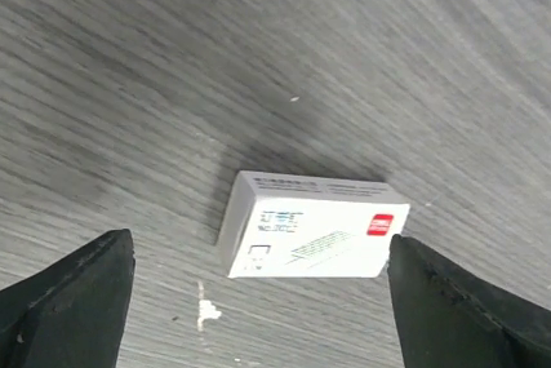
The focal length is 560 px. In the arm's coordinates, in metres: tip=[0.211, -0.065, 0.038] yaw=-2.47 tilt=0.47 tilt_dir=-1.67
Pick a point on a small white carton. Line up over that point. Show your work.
Small white carton: pixel (311, 226)
Spot straight below the gripper: (237, 209)
Gap right in the picture ≈ 0.022 m
Gap up in the picture ≈ -0.008 m
Picture right, in the arm's axes = (cos(yaw), sin(yaw)) = (cos(-2.47), sin(-2.47)) = (-0.783, -0.622)
Picture up, in the arm's axes = (-sin(yaw), cos(yaw)) = (0.622, -0.783)
Move = gap right × picture right + gap up × picture up = 0.022 × (-0.783, -0.622) + (-0.008) × (0.622, -0.783) = (-0.022, -0.007) m
New position = tip + move = (0.211, -0.065) + (-0.022, -0.007) = (0.189, -0.072) m
Distance to move = √((-0.022)² + (-0.007)²) = 0.023 m
Lined up to begin with (within 0.02 m)? 0.023 ≥ 0.02, so no
